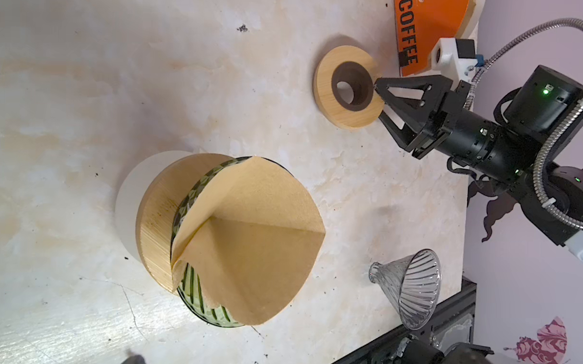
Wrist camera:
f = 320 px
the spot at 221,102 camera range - 34 cm.
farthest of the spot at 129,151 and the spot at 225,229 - The spot at 129,151.
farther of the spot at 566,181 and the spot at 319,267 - The spot at 319,267.
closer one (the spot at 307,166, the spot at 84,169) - The spot at 84,169.
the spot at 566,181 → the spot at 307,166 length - 28 cm.
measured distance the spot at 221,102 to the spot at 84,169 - 14 cm.
